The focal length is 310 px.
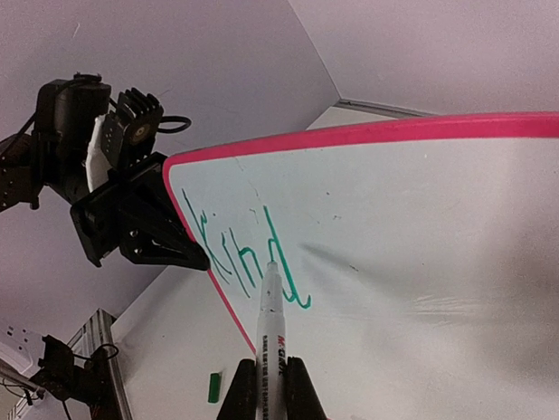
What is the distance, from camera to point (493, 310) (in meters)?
0.094

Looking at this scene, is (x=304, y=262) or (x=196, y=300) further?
(x=196, y=300)

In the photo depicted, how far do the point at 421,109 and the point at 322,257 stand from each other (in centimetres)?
51.6

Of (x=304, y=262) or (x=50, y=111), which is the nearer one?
(x=304, y=262)

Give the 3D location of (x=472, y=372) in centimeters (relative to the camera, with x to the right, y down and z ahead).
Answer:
(9.2, 7.6, 11.5)

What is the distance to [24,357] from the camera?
0.324m

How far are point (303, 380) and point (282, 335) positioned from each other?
0.082 feet

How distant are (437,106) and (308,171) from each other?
1.646 ft

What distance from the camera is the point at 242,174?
144 mm

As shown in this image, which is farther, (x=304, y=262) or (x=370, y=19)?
(x=370, y=19)

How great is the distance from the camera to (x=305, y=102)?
2.228 feet

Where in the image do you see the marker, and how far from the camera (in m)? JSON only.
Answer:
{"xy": [271, 330], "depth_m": 0.101}

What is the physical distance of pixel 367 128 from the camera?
93mm

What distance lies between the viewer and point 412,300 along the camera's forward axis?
0.118 m

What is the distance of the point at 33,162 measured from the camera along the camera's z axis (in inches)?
8.85

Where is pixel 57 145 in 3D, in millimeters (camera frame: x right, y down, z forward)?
(-199, -59, 227)

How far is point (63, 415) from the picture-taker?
45.4 centimetres

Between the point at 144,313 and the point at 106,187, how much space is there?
428 millimetres
